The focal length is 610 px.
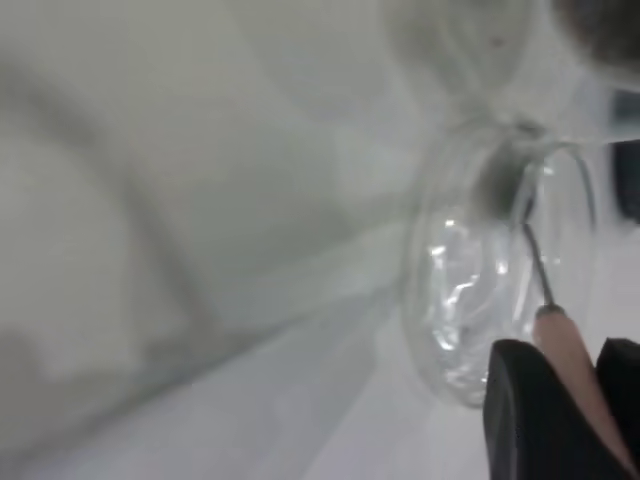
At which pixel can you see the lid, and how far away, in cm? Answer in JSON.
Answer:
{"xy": [465, 291], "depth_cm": 19.0}

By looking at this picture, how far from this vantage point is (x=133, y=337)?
103mm

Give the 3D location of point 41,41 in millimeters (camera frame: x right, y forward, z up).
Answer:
(-41, 88, 29)

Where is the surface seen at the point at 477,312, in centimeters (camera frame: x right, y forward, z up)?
(4.8, 19.7, -2.1)

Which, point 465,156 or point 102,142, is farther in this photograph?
point 465,156

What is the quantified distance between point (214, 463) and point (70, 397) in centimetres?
3.4

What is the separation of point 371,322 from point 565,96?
13.9 cm

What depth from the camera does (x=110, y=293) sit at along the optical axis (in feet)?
0.326

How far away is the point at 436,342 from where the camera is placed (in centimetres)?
17.9

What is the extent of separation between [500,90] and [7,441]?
0.166m

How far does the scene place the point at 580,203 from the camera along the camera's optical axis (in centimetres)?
25.9

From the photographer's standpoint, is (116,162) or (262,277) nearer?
(116,162)

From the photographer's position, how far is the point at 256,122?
11.9 centimetres

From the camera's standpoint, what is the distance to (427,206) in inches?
6.64

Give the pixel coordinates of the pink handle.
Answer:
[561, 345]

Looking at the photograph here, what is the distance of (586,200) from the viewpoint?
0.865 ft

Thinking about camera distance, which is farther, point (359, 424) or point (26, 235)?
point (359, 424)

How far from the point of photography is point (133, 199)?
0.101 m

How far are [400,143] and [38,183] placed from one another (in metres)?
0.090
